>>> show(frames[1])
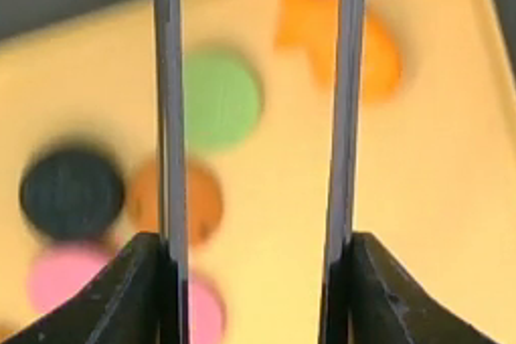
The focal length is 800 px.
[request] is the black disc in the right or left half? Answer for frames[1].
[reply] left
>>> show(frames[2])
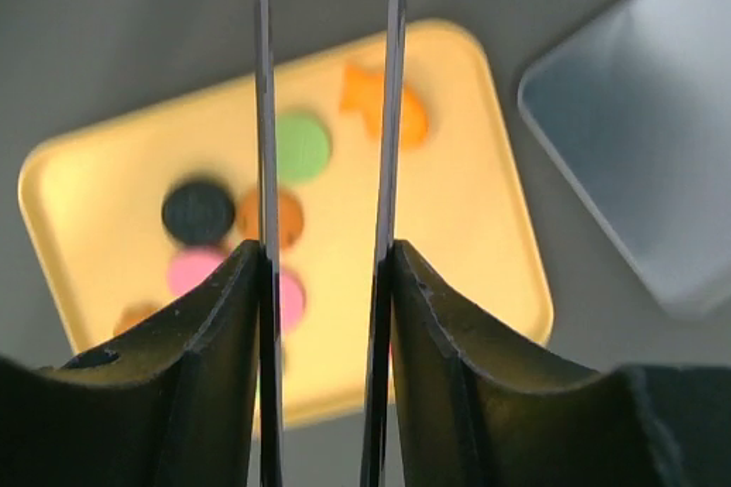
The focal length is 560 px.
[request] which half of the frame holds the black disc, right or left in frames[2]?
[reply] left
